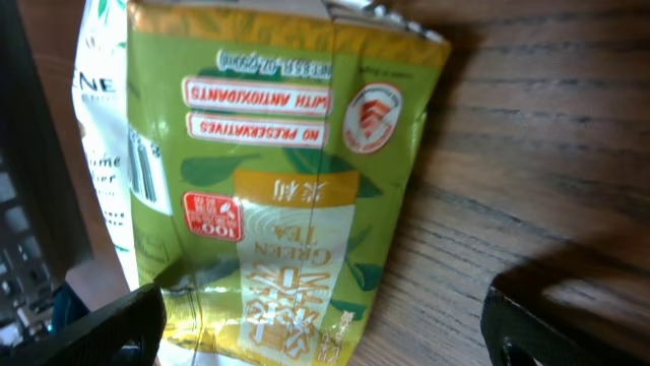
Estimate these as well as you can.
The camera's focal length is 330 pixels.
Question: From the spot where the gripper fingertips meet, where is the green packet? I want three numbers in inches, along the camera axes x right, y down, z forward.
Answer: (-0.4, -2.1, -0.9)

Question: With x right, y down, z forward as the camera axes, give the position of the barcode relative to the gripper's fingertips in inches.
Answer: (-1.8, -1.4, -0.3)

